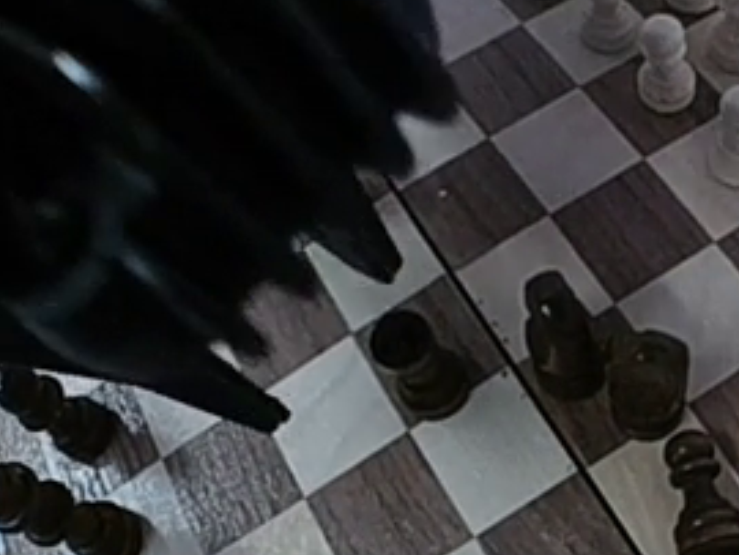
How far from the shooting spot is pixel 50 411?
0.728 feet

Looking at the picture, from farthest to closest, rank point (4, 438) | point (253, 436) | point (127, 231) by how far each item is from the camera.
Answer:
point (4, 438) > point (253, 436) > point (127, 231)

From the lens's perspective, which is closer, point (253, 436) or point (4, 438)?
point (253, 436)

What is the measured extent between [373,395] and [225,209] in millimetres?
176

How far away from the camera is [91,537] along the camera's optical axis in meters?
0.211

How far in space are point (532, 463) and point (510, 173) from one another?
7.9 cm

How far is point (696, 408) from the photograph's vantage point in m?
0.199

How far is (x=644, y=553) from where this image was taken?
18.7 cm

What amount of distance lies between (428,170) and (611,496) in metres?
0.101

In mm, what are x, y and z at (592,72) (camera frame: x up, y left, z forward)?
(58, -61, 251)

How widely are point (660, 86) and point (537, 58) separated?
4.1 cm

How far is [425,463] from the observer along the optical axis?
212 mm

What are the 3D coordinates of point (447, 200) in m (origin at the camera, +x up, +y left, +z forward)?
(0.020, -0.020, 0.244)

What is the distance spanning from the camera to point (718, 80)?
0.783 ft

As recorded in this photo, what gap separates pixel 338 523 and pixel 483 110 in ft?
0.387

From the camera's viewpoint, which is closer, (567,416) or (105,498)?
(567,416)

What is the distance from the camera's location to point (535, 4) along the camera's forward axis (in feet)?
0.880

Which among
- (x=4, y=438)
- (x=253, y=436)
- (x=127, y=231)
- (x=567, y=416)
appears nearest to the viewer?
(x=127, y=231)

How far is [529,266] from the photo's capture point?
227 mm

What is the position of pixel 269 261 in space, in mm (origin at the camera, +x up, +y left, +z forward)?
(1, 6, 55)

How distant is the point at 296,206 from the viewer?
55 mm

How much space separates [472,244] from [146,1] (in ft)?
0.633

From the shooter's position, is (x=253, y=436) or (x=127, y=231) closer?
(x=127, y=231)
